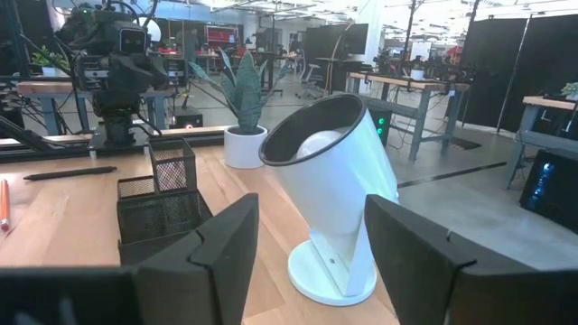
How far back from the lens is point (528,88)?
384.2 centimetres
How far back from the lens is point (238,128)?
65.0 centimetres
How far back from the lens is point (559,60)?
356.2 centimetres
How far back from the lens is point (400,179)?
273.6 centimetres
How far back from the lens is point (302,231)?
42.1 centimetres
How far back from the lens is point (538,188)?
231.5 centimetres
